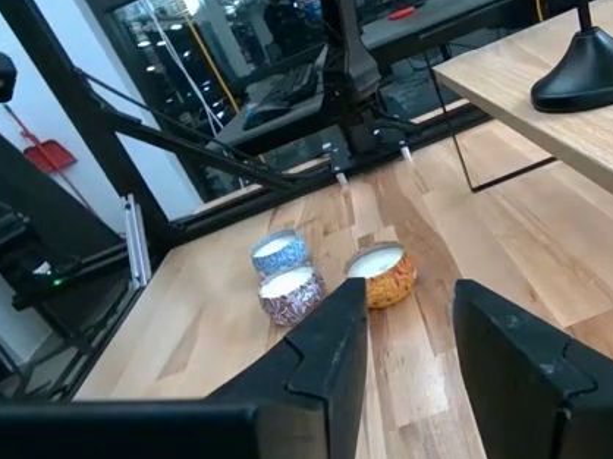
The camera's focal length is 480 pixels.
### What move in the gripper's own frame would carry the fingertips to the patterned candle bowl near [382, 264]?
Left 0.2 in, then down 5.0 in, then forward 10.8 in.

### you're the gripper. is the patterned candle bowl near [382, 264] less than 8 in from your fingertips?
No.

